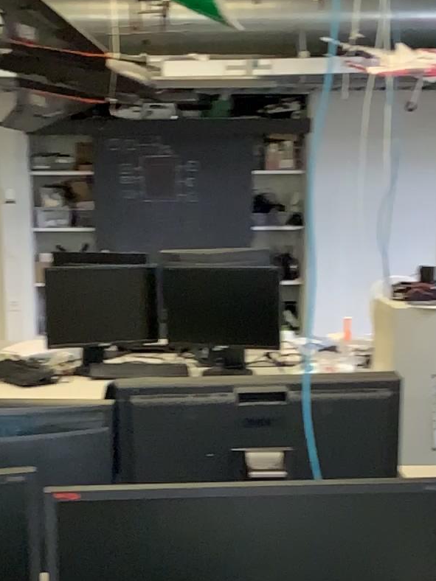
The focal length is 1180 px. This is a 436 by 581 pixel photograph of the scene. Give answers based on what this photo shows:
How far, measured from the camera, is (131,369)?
2.32 m

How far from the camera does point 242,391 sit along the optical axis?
223 cm

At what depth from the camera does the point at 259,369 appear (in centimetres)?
234

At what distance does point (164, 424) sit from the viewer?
7.22 ft

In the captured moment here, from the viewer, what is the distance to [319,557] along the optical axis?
5.20 ft

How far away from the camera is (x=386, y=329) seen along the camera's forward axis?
183 inches
